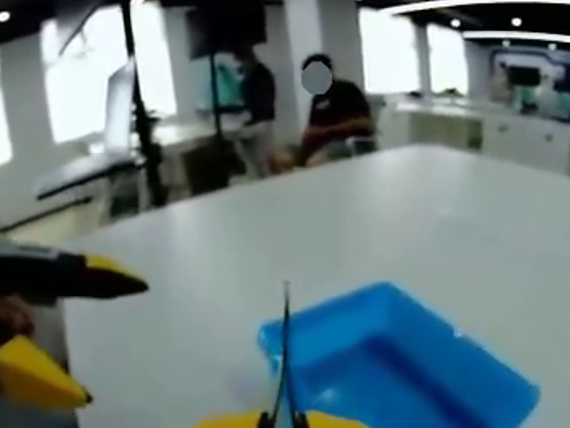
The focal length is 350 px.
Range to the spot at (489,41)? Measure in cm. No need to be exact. about 477 cm
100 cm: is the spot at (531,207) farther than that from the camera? no
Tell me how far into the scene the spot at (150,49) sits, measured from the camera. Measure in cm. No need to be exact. about 354 cm
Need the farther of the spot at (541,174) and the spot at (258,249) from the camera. the spot at (541,174)
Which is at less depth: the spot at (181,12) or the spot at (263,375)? the spot at (263,375)
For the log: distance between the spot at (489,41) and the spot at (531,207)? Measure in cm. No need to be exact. about 610 cm
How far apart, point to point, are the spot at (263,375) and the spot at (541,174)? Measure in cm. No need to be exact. about 92 cm
